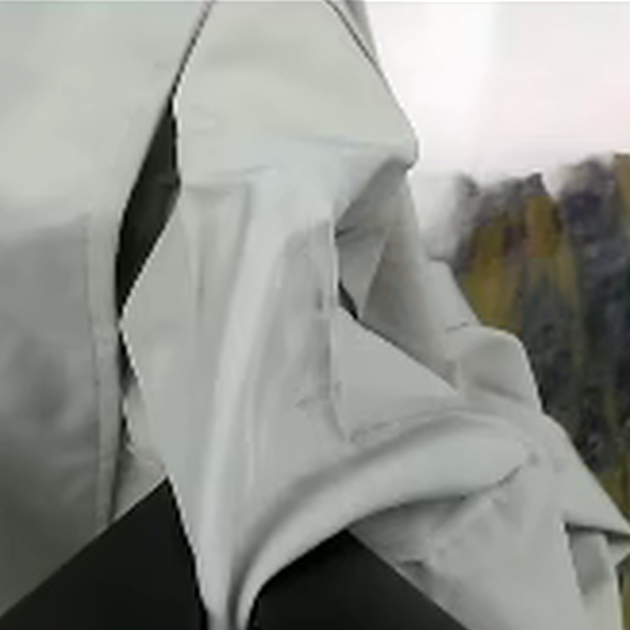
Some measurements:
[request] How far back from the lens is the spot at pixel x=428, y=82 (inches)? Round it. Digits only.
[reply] 25
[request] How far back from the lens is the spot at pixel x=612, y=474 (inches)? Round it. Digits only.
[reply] 19
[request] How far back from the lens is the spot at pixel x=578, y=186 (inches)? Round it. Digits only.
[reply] 23
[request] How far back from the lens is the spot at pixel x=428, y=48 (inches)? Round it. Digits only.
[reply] 26
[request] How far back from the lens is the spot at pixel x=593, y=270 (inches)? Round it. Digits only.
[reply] 22
